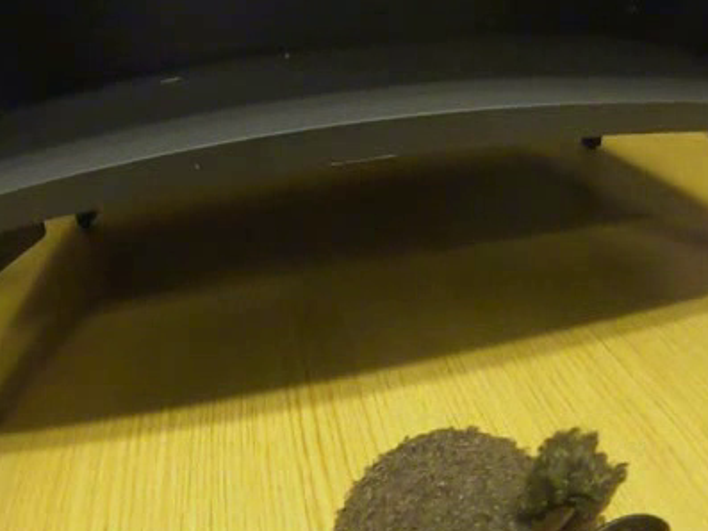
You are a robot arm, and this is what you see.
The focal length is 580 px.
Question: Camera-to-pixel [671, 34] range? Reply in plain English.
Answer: The estimated depth of pixel [671, 34] from the camera is 33.9 cm.

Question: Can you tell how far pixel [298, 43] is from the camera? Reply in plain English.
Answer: Seen from the camera, pixel [298, 43] lies at a depth of 40.3 cm.

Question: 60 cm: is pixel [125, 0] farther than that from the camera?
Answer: No.

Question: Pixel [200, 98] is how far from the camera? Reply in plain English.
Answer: Along the camera's viewing axis, pixel [200, 98] is 24.3 cm out.

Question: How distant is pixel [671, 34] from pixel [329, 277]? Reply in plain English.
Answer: The vector from pixel [329, 277] to pixel [671, 34] has a length of 31.8 cm.

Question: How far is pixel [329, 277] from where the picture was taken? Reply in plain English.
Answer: Seen from the camera, pixel [329, 277] lies at a depth of 30.1 cm.

